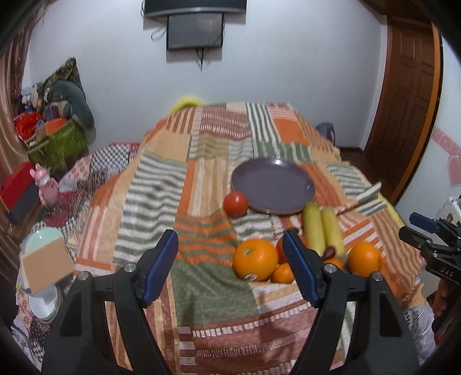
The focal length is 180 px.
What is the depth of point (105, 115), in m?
1.11
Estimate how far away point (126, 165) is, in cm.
71.0
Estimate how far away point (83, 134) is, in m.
1.07
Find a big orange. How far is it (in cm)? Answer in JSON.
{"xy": [255, 261], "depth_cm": 20.9}
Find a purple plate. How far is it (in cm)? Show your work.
Pixel: (276, 186)
Opposite edges: (231, 176), (314, 195)
Size in the image = sqrt((314 - 231)**2 + (195 - 176)**2) = 85 px
Actual size ~ 19.1 cm
Depth = focal length * actual size / size in the image = 180 * 19.1 / 85 = 40.4 cm
